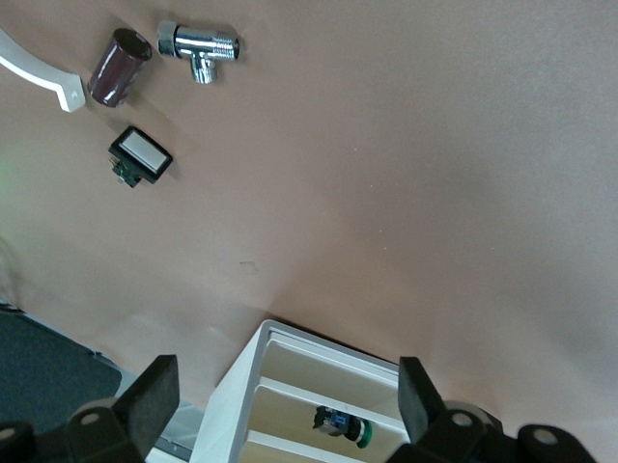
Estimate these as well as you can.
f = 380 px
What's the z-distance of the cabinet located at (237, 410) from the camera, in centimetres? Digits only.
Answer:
46.7
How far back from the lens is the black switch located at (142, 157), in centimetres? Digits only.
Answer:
35.2
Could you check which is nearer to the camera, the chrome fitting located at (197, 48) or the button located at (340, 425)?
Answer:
chrome fitting
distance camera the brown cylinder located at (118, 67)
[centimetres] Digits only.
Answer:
29.1
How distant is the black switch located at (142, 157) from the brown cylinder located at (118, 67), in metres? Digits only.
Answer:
0.085
